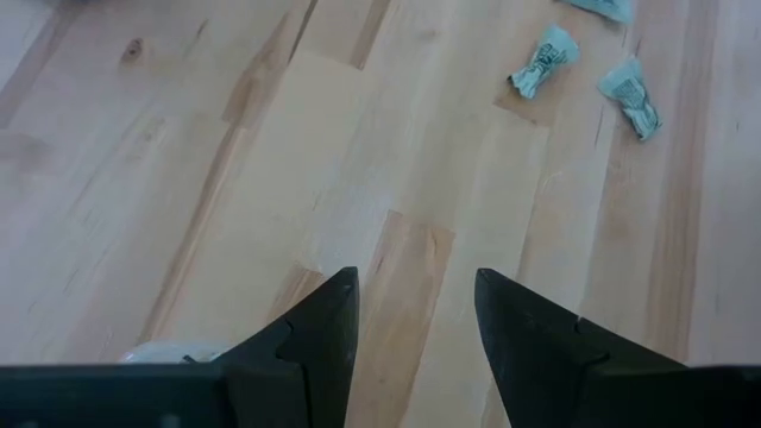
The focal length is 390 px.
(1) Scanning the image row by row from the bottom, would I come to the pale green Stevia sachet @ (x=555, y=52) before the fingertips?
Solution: No.
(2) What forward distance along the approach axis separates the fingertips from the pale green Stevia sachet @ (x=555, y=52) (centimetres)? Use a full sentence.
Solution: The forward offset of the pale green Stevia sachet @ (x=555, y=52) from the gripper's fingertips along the tool axis is 18.4 cm.
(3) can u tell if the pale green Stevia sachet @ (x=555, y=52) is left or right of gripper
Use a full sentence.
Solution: Horizontally, the pale green Stevia sachet @ (x=555, y=52) is offset from the gripper to the right.
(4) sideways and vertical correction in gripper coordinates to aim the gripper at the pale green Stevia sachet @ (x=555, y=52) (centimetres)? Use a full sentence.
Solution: The alignment correction needed for the pale green Stevia sachet @ (x=555, y=52) in gripper coordinates is 10.5 cm right and 7.2 cm up.
